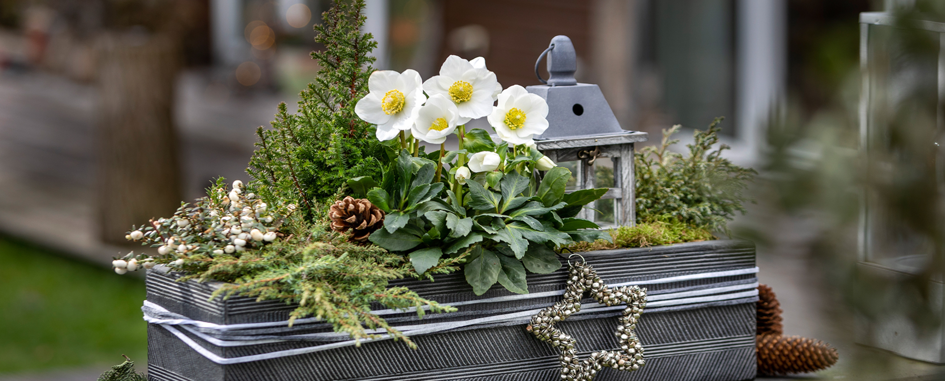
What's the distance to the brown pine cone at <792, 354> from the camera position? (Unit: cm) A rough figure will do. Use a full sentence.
From the viewpoint of this photo, the brown pine cone at <792, 354> is 140 centimeters away.
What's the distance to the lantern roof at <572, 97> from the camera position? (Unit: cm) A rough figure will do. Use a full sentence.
From the viewpoint of this photo, the lantern roof at <572, 97> is 132 centimeters away.
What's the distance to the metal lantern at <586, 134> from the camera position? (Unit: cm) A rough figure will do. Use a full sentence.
From the viewpoint of this photo, the metal lantern at <586, 134> is 132 centimeters away.
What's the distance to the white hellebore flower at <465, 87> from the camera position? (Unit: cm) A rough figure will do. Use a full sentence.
From the viewpoint of this photo, the white hellebore flower at <465, 87> is 121 centimeters away.
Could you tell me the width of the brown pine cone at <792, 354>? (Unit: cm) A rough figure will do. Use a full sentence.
The span of the brown pine cone at <792, 354> from edge to edge is 4 centimeters.
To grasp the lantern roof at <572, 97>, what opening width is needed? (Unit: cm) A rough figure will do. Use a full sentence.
In reality, the lantern roof at <572, 97> is 10 centimeters wide.
